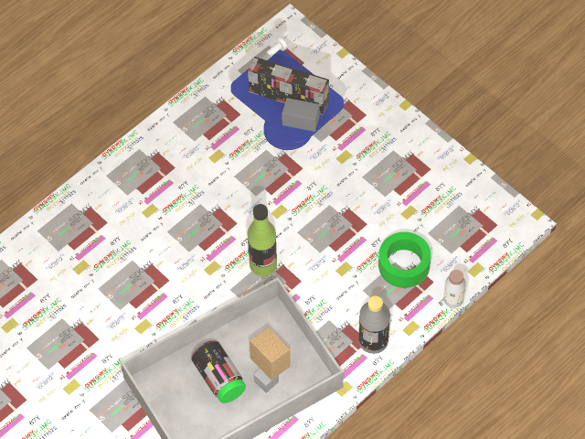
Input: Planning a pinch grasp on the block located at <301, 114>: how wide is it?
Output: 0.06 meters
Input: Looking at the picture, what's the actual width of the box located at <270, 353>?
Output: 0.10 meters
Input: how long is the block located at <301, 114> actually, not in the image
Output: 0.08 meters
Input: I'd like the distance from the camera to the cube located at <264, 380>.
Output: 4.01 meters
